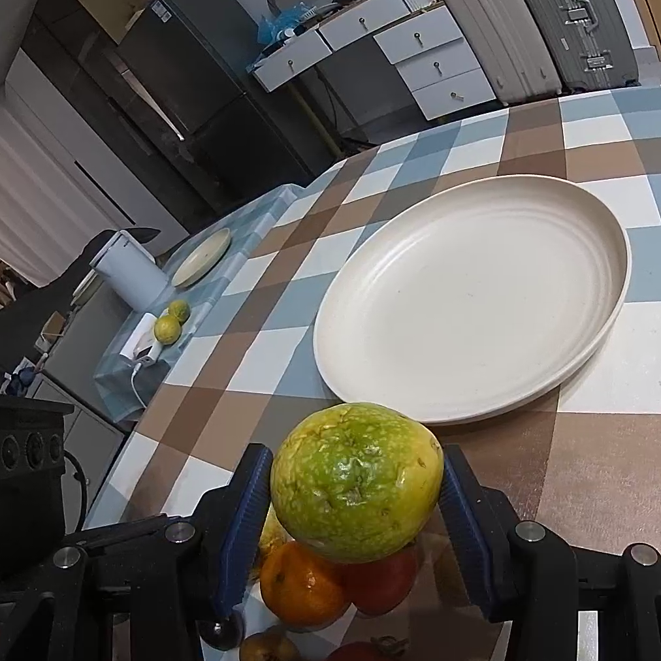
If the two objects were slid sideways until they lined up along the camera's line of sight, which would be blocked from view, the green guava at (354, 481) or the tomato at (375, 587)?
the tomato
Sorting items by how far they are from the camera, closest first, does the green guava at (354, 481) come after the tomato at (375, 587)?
no
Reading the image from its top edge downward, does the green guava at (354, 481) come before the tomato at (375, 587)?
yes
